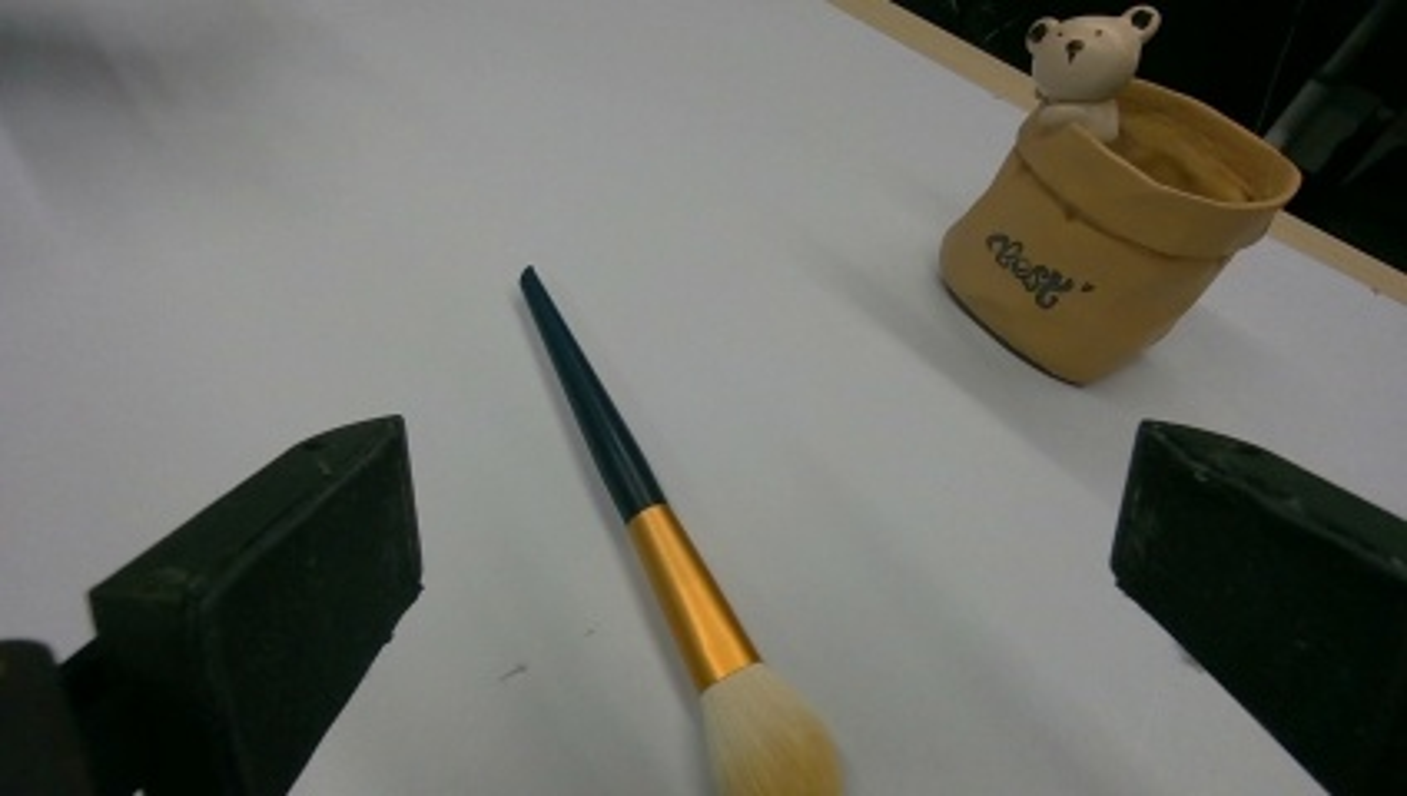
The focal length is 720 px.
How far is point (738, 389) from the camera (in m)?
0.230
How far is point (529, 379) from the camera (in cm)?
22.1
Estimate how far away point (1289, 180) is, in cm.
21.0
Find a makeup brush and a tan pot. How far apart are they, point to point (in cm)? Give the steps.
Makeup brush: at (655, 519), depth ≈ 18.2 cm
Tan pot: at (1110, 233), depth ≈ 21.4 cm
Gap in the image plane ≈ 15.6 cm
Depth gap = 21.4 - 18.2 = 3.2 cm
Straight-line distance = sqrt(gap in the image plane^2 + depth gap^2) = sqrt(15.6^2 + 3.2^2) = 15.9 cm
